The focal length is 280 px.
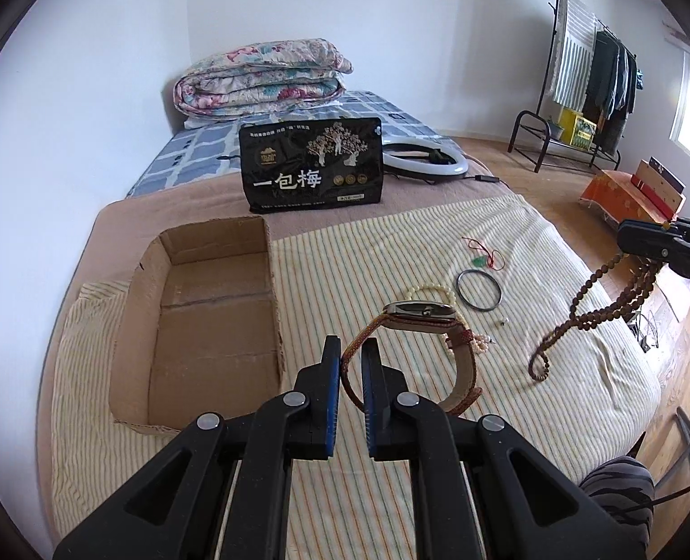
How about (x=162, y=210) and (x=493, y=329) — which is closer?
(x=493, y=329)

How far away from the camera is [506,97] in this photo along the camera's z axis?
4.985ft

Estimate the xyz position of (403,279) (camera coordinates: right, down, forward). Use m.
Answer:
(0.076, -0.001, 0.356)

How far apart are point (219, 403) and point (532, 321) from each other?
1.282 feet

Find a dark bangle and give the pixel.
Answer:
[478, 289]

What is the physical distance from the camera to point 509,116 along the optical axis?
1650 millimetres

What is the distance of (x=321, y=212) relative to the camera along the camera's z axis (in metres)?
0.459

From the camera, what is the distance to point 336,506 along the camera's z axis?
18.3 centimetres

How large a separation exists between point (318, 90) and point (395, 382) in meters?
1.205

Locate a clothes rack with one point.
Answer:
[586, 81]

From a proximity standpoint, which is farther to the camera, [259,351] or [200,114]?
[200,114]

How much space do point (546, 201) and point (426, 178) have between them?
3.912 ft

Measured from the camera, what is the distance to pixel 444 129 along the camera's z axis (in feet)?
5.583

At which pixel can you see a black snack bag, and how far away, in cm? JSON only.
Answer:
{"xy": [312, 167], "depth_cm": 42.7}

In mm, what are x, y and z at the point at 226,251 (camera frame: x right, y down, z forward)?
(-167, -39, 364)

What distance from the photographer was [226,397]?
0.241 meters

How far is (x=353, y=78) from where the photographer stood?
1.323 metres

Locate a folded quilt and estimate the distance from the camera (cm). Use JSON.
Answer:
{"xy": [262, 81], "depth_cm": 86.5}

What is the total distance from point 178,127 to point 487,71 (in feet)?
6.467

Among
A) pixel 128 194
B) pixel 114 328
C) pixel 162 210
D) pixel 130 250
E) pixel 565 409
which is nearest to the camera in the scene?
pixel 565 409

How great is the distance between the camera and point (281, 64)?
81.3 centimetres

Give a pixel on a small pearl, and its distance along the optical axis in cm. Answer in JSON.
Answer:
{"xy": [506, 320], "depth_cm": 31.0}

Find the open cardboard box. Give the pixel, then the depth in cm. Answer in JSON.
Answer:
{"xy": [212, 315], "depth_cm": 30.3}
